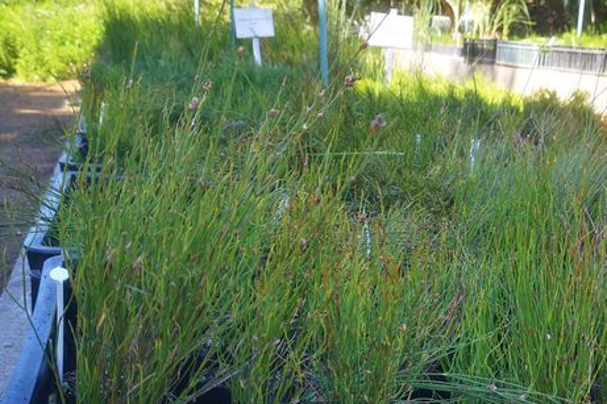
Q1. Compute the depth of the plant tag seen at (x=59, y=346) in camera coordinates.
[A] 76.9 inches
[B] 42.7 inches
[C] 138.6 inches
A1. [B] 42.7 inches

